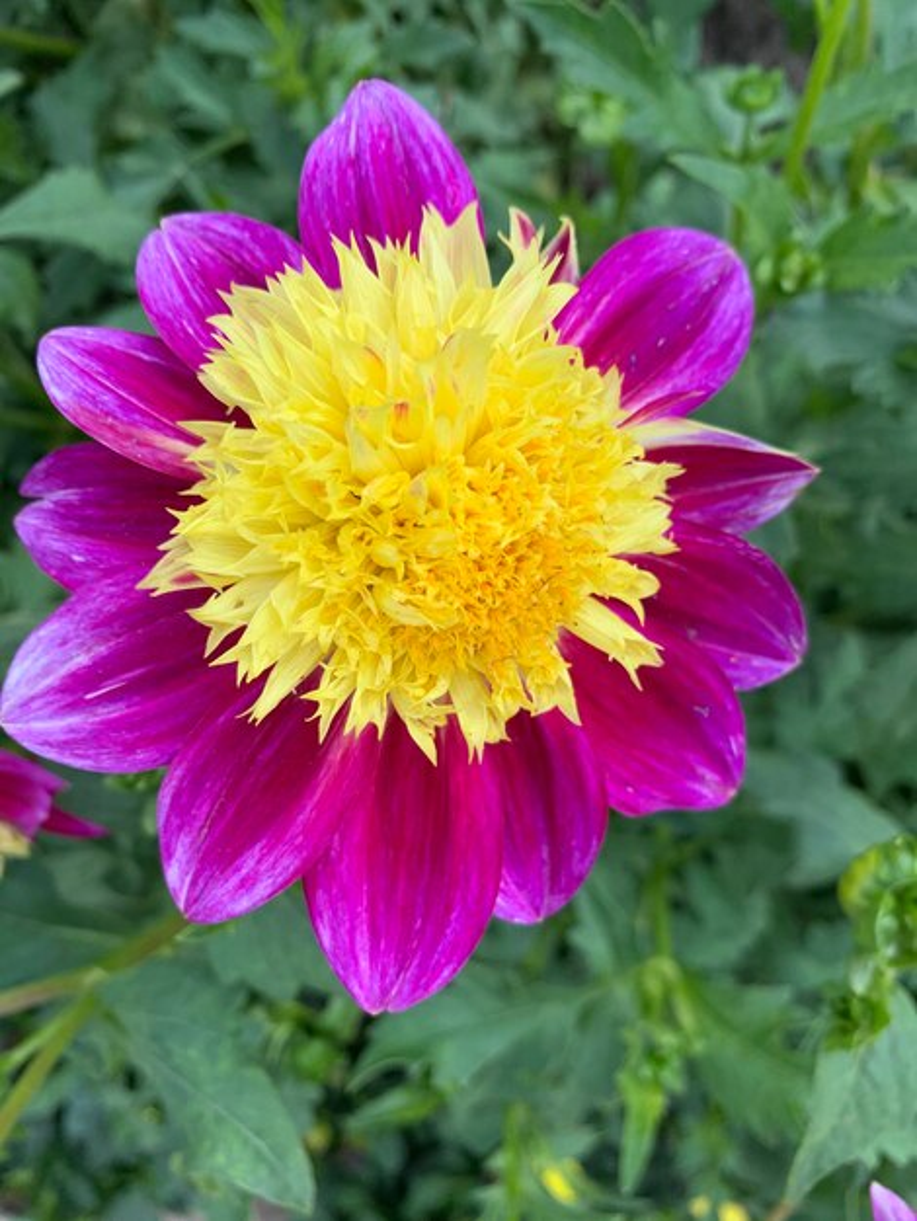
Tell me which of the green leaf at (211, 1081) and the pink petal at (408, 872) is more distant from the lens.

The green leaf is more distant.

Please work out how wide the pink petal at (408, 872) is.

I'd put it at 1.9 centimeters.

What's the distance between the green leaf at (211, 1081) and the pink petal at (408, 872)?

Around 6.1 centimeters.

